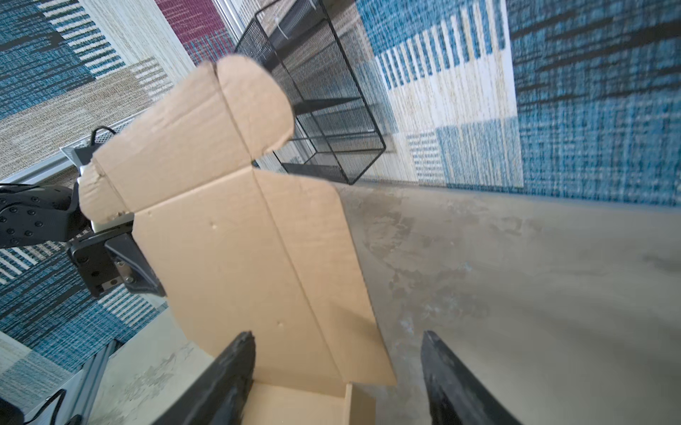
(1) which one is more distant the surface at (392, 71) or the surface at (110, 335)
Solution: the surface at (110, 335)
(2) which one is more distant the surface at (442, 334) or the surface at (116, 383)
Solution: the surface at (116, 383)
(3) which one is more distant the surface at (595, 392) or the surface at (120, 70)
Solution: the surface at (120, 70)
(4) The surface at (317, 249) is how far from the camera in millimetres?
Solution: about 127 millimetres
(5) What is the distance between the surface at (392, 71) and the surface at (116, 383), measured point to point in millimetres?
Solution: about 782 millimetres
